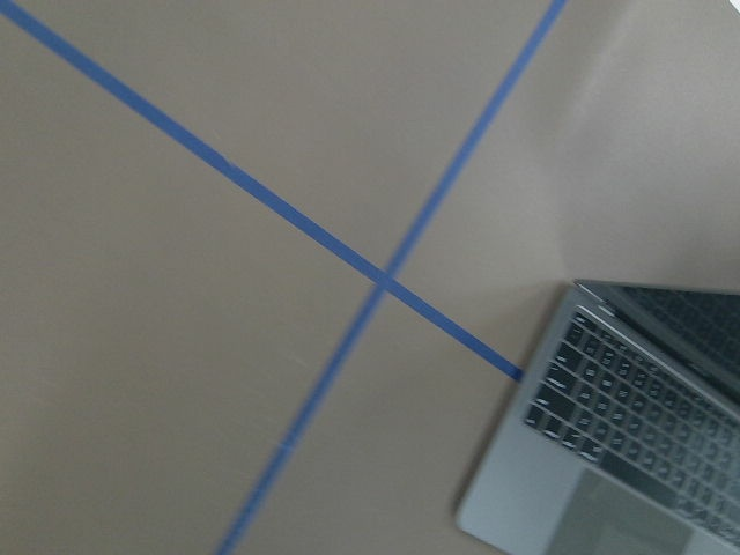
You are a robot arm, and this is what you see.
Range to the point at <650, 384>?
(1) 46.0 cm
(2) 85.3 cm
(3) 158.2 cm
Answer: (1)
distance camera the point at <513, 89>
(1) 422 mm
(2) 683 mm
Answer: (1)
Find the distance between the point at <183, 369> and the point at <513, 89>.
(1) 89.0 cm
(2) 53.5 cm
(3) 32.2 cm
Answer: (3)
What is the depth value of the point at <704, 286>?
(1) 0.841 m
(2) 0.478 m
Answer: (2)
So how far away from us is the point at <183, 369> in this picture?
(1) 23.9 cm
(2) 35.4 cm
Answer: (2)
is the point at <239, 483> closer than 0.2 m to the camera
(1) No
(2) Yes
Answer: (1)
